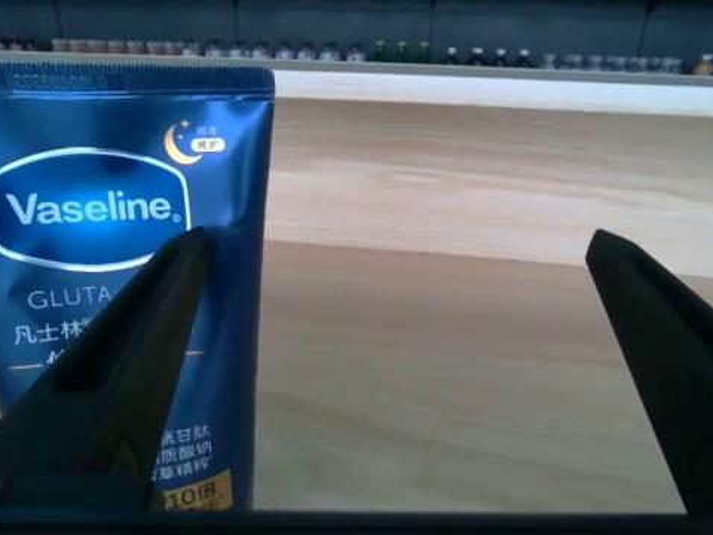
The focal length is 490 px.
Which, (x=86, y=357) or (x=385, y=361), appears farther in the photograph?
(x=385, y=361)

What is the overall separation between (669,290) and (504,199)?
29.1cm

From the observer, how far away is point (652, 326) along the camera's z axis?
94mm

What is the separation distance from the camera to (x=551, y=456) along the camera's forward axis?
0.763 feet

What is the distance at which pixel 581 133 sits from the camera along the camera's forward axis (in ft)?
1.13

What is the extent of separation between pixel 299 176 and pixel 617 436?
0.28 metres

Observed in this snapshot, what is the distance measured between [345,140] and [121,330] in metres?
0.31

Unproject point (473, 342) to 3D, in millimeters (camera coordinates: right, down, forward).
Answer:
(76, 49, 311)

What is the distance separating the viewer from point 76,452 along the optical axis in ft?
0.21

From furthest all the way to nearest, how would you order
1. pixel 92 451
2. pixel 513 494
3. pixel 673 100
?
pixel 673 100 → pixel 513 494 → pixel 92 451

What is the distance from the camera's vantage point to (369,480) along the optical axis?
0.718 feet

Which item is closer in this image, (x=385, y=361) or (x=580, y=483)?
(x=580, y=483)

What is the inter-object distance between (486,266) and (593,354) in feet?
0.37

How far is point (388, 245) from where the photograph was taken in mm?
413

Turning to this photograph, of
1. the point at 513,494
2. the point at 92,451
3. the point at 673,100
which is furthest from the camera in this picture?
the point at 673,100

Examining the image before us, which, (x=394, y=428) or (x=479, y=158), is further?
(x=479, y=158)

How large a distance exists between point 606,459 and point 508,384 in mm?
63

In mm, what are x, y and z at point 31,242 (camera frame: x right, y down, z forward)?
(-73, -5, 110)

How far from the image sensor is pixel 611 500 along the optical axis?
21.2cm

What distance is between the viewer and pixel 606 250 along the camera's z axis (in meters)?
0.11

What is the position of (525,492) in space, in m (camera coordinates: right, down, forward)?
(0.076, 0.101, 0.215)

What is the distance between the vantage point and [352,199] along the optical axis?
0.40 meters

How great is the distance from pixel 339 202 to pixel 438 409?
0.20 meters
